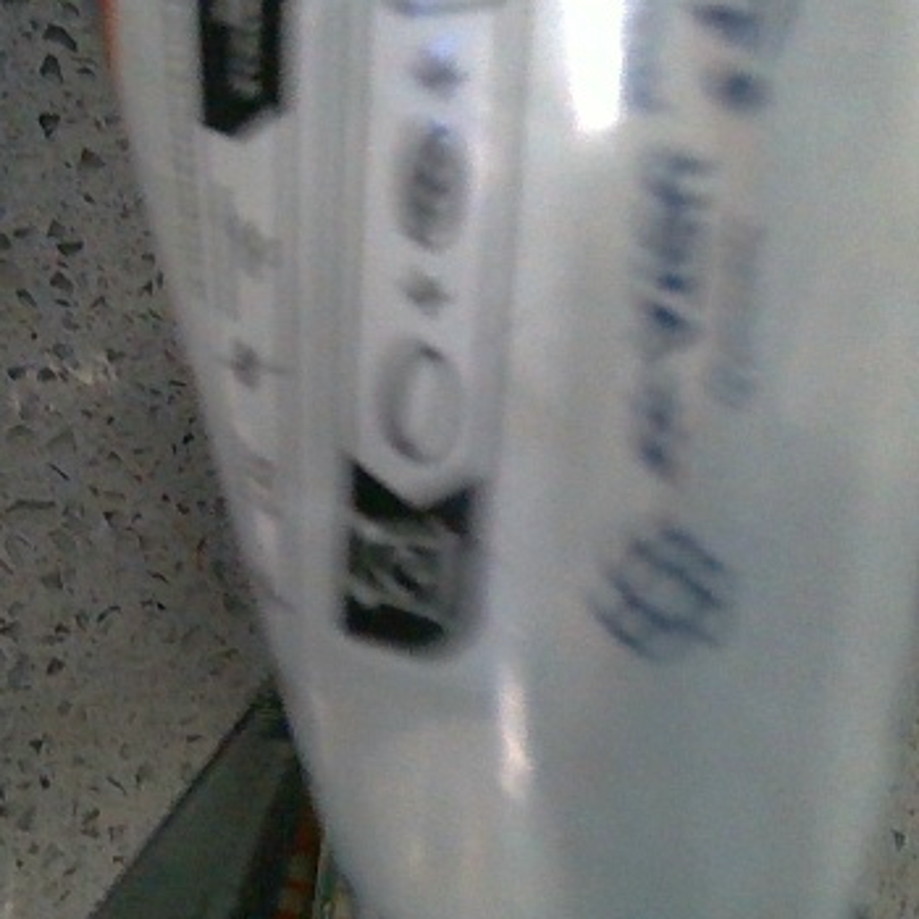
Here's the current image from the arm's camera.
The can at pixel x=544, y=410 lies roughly 0.06 m from the fingertips.
